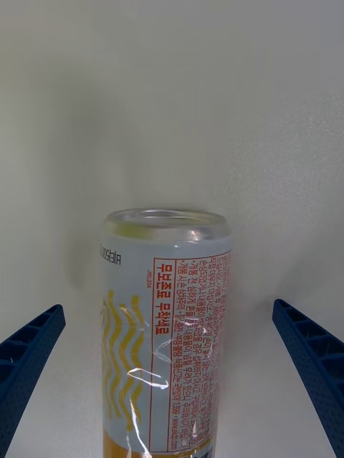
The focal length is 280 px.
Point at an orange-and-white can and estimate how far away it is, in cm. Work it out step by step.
Pixel: (166, 336)
Edges: (102, 333), (221, 333)
Size in the image = 221 − 102 = 119 px
Real size ≈ 4.5 cm
Depth = focal length × real size ÷ size in the image = 280 × 4.5 ÷ 119 = 10.6 cm
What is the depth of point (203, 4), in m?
0.12
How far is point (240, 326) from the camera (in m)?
0.14
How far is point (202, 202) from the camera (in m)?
0.14
